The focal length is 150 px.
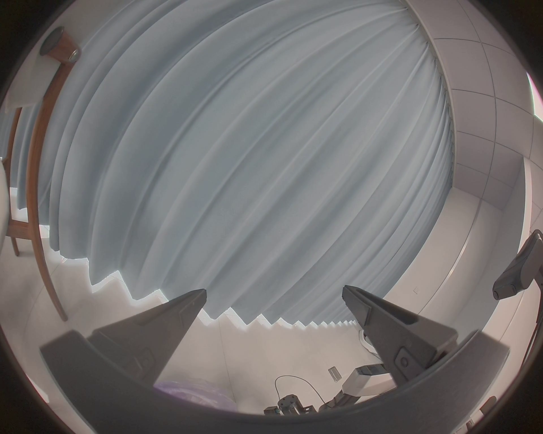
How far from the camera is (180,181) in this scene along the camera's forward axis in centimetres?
35.4

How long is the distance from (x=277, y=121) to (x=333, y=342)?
5.508ft

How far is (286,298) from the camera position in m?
0.82

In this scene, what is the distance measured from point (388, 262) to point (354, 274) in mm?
506

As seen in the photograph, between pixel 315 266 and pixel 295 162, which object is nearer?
pixel 295 162

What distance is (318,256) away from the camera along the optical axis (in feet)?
2.11

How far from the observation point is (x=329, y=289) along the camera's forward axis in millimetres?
884

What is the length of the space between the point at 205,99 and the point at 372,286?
1818 millimetres

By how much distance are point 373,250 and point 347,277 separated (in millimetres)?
266

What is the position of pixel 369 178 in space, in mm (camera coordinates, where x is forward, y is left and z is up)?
(592, -464, 182)

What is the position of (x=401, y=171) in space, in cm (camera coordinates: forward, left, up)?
(66.3, -77.5, 27.0)

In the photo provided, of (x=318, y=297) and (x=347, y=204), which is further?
(x=318, y=297)

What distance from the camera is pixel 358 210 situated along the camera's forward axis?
0.61 meters

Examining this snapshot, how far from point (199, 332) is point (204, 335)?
0.092ft

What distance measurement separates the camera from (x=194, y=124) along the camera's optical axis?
35.3 centimetres

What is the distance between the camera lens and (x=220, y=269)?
0.60 m

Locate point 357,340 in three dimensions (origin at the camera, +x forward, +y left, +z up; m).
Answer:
(1.281, -1.054, -1.492)

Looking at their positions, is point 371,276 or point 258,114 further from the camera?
point 371,276

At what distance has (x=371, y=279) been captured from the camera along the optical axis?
109.8 cm

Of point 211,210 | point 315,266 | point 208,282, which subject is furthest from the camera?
point 315,266

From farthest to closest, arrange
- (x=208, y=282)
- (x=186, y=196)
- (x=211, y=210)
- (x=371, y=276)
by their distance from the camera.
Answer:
(x=371, y=276) → (x=208, y=282) → (x=211, y=210) → (x=186, y=196)

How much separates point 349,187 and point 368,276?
900mm

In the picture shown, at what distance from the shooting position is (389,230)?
0.86m
